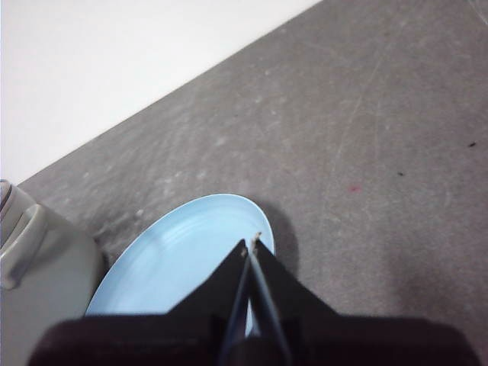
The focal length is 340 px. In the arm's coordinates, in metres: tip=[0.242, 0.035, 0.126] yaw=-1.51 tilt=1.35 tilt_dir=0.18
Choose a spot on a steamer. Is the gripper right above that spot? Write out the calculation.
Steamer: at (39, 259)
Going straight down, the gripper lands: below the image
Gap right in the image ~ -0.220 m
Gap up in the image ~ 0.109 m
Image right, in the arm's axes = (cos(yaw), sin(yaw)) = (cos(-1.51), sin(-1.51)) = (0.061, -0.998)
Image up, in the arm's axes = (-sin(yaw), cos(yaw)) = (0.998, 0.061)
Move = gap right * image right + gap up * image up = -0.220 * (0.061, -0.998) + 0.109 * (0.998, 0.061) = (0.095, 0.226) m
New position = tip + move = (0.242, 0.035) + (0.095, 0.226) = (0.337, 0.261) m
Length of the move = sqrt(0.095**2 + 0.226**2) = 0.245 m
Lined up (within 0.02 m)? 0.245 >= 0.02, so no
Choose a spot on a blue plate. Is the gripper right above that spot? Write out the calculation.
Blue plate: at (175, 259)
Going straight down, the gripper lands: below the image
Gap right in the image ~ -0.147 m
Gap up in the image ~ 0.143 m
Image right, in the arm's axes = (cos(yaw), sin(yaw)) = (cos(-1.51), sin(-1.51)) = (0.061, -0.998)
Image up, in the arm's axes = (-sin(yaw), cos(yaw)) = (0.998, 0.061)
Move = gap right * image right + gap up * image up = -0.147 * (0.061, -0.998) + 0.143 * (0.998, 0.061) = (0.134, 0.155) m
New position = tip + move = (0.242, 0.035) + (0.134, 0.155) = (0.376, 0.190) m
Length of the move = sqrt(0.134**2 + 0.155**2) = 0.205 m
Lined up (within 0.02 m)? 0.205 >= 0.02, so no
